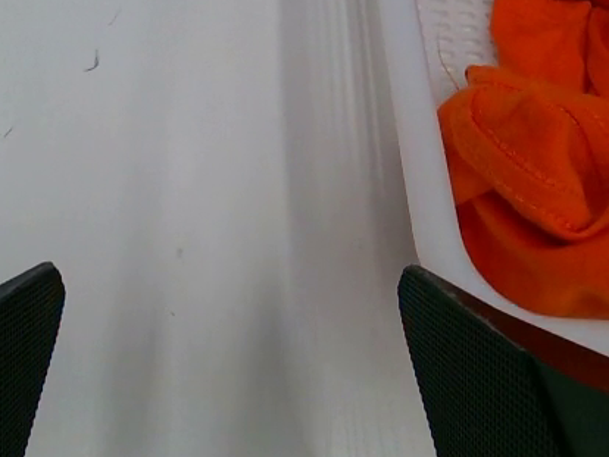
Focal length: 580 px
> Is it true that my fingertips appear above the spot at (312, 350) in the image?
Yes.
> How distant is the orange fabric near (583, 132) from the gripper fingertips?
Approx. 16.6 cm.
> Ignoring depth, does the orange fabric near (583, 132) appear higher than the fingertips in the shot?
Yes.
